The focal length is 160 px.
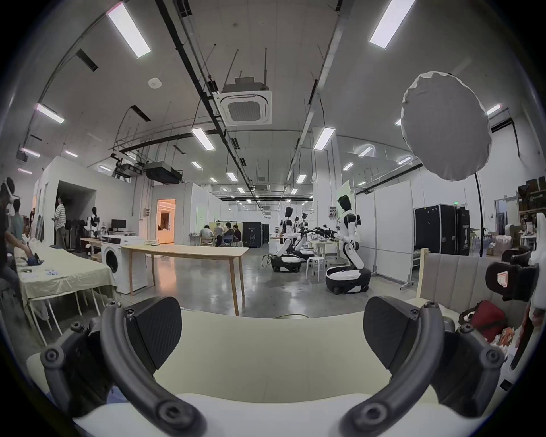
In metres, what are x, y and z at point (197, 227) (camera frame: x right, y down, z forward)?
(-3.421, 0.397, 6.801)

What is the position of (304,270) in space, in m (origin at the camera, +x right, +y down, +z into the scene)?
(0.743, 1.251, 3.715)

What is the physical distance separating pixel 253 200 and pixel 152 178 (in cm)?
507.1

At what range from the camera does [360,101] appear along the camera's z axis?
392.5 cm

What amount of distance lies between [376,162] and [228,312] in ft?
30.781

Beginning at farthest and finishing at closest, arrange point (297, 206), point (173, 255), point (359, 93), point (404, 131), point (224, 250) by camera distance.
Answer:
point (297, 206), point (359, 93), point (224, 250), point (173, 255), point (404, 131)

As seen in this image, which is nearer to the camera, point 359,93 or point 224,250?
point 224,250

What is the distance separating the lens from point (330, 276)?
7.546 feet

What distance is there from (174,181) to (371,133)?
29.505 feet

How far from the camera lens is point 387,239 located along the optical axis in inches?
101.60

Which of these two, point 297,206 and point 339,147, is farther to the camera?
point 297,206

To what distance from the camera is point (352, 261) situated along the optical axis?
2293 millimetres

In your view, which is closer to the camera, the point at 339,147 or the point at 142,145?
the point at 142,145

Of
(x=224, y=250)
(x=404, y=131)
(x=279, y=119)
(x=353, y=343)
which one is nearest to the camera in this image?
(x=353, y=343)

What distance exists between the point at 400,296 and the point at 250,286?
2.471m

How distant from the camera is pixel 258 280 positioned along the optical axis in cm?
306.2

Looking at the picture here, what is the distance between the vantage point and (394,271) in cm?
230.4

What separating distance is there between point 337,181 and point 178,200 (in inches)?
265.31

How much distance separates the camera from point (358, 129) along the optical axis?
5524 mm

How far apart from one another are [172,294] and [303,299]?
2.004 metres

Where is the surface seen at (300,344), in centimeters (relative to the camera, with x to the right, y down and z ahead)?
(12.7, 58.6, 60.1)

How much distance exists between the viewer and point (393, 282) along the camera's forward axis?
2272 mm

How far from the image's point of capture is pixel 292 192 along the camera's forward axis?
875.4 centimetres
